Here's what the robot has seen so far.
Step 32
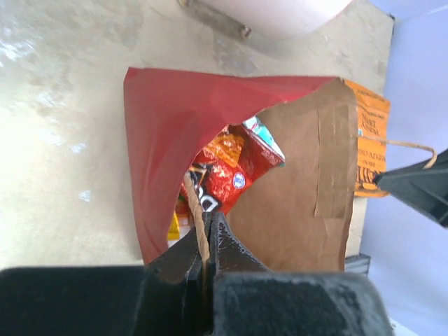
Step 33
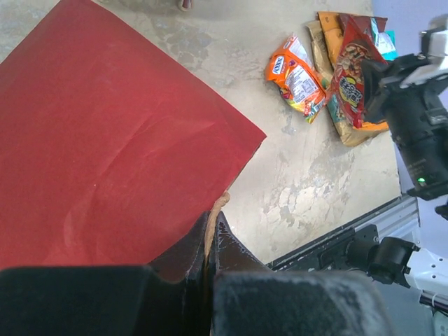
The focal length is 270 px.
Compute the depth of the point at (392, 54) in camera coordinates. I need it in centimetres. 58
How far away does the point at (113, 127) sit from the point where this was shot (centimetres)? 22
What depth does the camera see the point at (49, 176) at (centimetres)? 21
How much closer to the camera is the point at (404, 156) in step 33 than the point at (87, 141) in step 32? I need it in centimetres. 8
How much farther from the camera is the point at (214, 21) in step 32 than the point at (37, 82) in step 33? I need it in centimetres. 25
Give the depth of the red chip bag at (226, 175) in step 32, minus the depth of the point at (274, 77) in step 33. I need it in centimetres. -8
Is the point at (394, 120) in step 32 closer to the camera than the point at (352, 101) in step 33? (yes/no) no
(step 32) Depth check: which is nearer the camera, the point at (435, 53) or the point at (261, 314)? point at (261, 314)
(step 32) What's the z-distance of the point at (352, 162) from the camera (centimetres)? 36
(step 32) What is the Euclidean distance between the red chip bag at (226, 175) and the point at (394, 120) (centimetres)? 66
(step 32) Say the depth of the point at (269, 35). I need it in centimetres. 43
